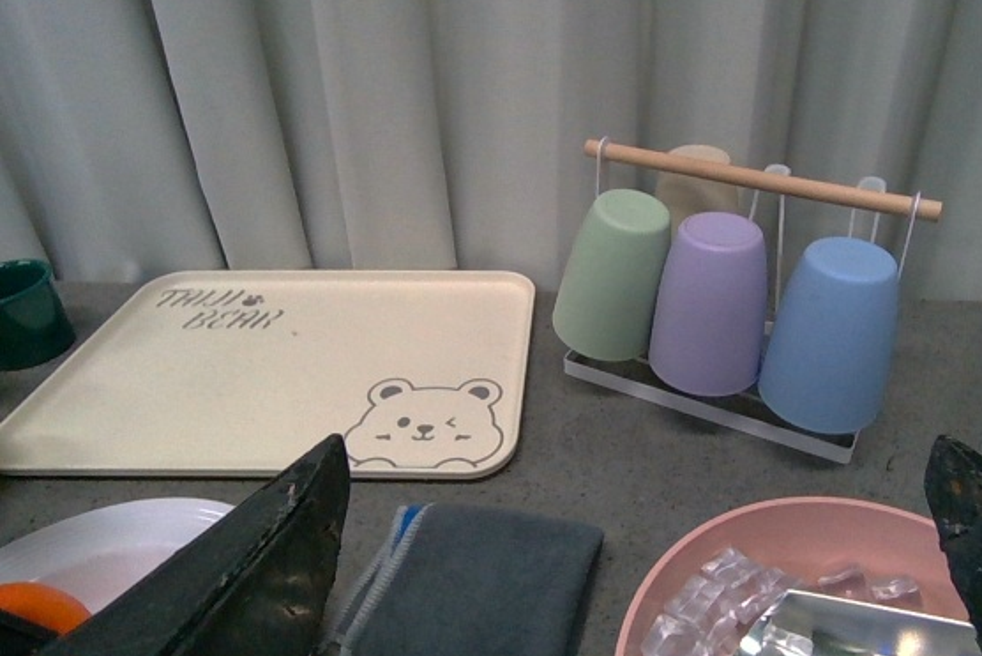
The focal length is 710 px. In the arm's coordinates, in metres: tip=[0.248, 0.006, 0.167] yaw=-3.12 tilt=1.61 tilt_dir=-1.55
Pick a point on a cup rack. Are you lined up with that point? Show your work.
Cup rack: at (744, 411)
Going straight down, the gripper lands: below the image
Offset right in the image ≈ 0.111 m
Offset up in the image ≈ 0.329 m
Image right, in the arm's axes = (cos(yaw), sin(yaw)) = (cos(-3.12), sin(-3.12)) = (-1.000, -0.022)
Image up, in the arm's axes = (-sin(yaw), cos(yaw)) = (0.022, -1.000)
Move = offset right × image right + offset up × image up = 0.111 × (-1.000, -0.022) + 0.329 × (0.022, -1.000) = (-0.104, -0.331) m
New position = tip + move = (0.248, 0.006) + (-0.104, -0.331) = (0.144, -0.325) m
Length of the move = √((-0.104)² + (-0.331)²) = 0.347 m
Lined up (within 0.02 m)? 0.347 ≥ 0.02, so no
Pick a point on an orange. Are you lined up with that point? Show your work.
Orange: at (45, 605)
Going straight down, the gripper lands: below the image
Offset right in the image ≈ -0.266 m
Offset up in the image ≈ 0.148 m
Image right, in the arm's axes = (cos(yaw), sin(yaw)) = (cos(-3.12), sin(-3.12)) = (-1.000, -0.022)
Image up, in the arm's axes = (-sin(yaw), cos(yaw)) = (0.022, -1.000)
Move = offset right × image right + offset up × image up = -0.266 × (-1.000, -0.022) + 0.148 × (0.022, -1.000) = (0.269, -0.142) m
New position = tip + move = (0.248, 0.006) + (0.269, -0.142) = (0.517, -0.136) m
Length of the move = √(0.269² + (-0.142)²) = 0.304 m
Lined up (within 0.02 m)? 0.304 ≥ 0.02, so no
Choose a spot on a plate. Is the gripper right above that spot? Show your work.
Plate: at (96, 552)
Going straight down, the gripper lands: below the image
Offset right in the image ≈ -0.288 m
Offset up in the image ≈ 0.207 m
Image right, in the arm's axes = (cos(yaw), sin(yaw)) = (cos(-3.12), sin(-3.12)) = (-1.000, -0.022)
Image up, in the arm's axes = (-sin(yaw), cos(yaw)) = (0.022, -1.000)
Move = offset right × image right + offset up × image up = -0.288 × (-1.000, -0.022) + 0.207 × (0.022, -1.000) = (0.293, -0.201) m
New position = tip + move = (0.248, 0.006) + (0.293, -0.201) = (0.541, -0.195) m
Length of the move = √(0.293² + (-0.201)²) = 0.355 m
Lined up (within 0.02 m)? 0.355 ≥ 0.02, so no
